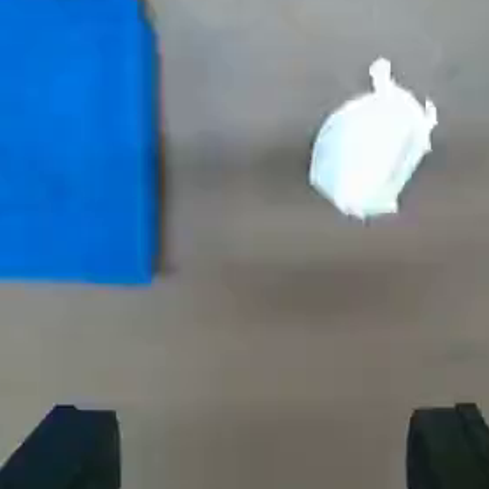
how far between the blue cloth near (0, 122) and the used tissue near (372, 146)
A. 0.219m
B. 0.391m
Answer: A.
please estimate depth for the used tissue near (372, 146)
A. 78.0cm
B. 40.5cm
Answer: B.
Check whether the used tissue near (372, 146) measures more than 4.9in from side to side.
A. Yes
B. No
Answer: B.
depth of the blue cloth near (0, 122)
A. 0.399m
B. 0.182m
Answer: A.
